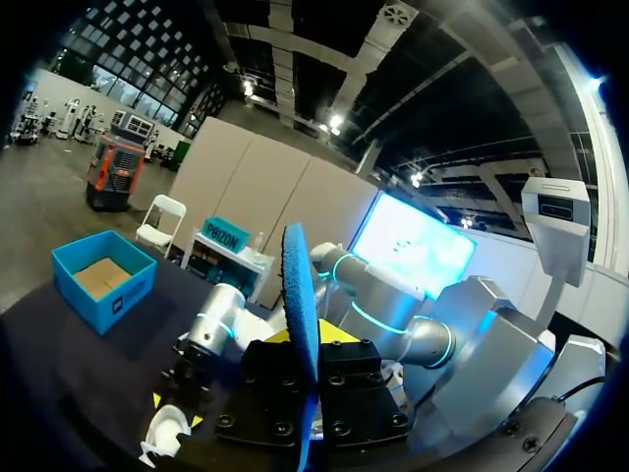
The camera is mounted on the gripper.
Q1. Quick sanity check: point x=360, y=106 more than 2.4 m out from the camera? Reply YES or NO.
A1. YES

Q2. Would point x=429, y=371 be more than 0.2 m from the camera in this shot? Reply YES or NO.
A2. YES

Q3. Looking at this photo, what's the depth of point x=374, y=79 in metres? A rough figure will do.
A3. 3.3

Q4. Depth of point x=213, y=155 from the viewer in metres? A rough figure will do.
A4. 2.2

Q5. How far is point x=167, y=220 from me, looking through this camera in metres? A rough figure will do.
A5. 2.2

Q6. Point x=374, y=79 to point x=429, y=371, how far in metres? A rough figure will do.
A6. 4.9

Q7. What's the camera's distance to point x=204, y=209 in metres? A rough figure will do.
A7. 2.2

